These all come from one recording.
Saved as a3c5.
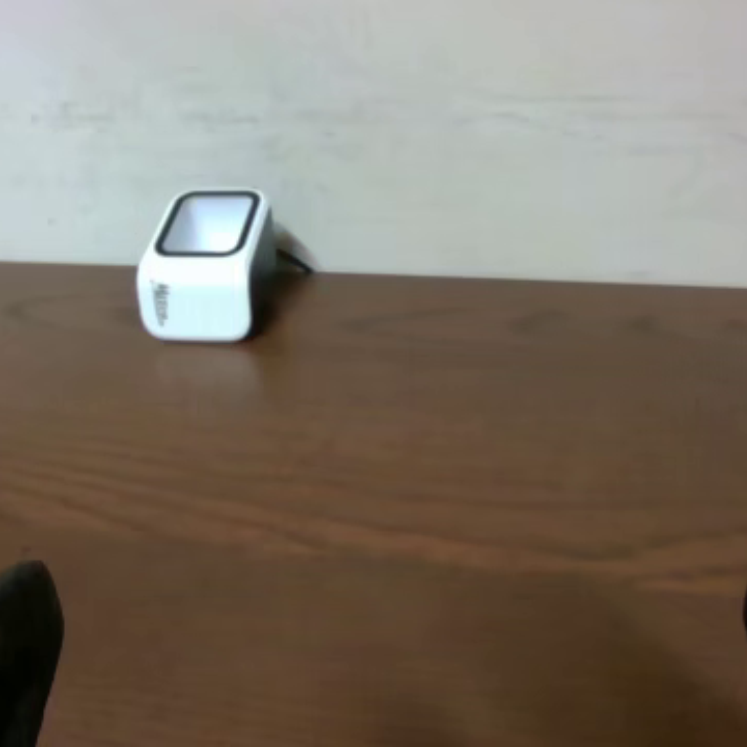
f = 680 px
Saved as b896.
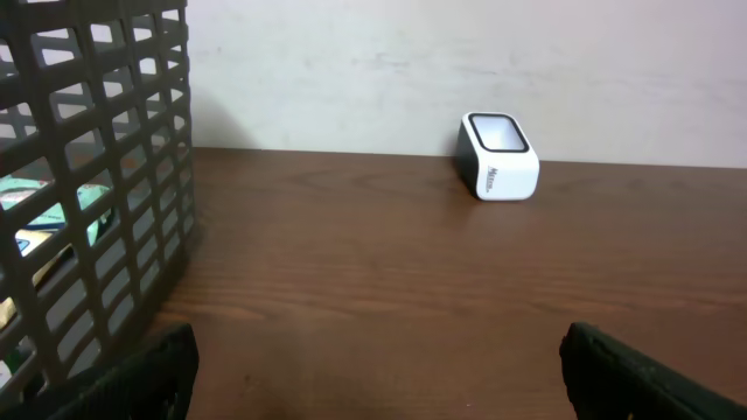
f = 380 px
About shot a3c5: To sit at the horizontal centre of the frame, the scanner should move right.
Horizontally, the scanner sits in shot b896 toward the right.
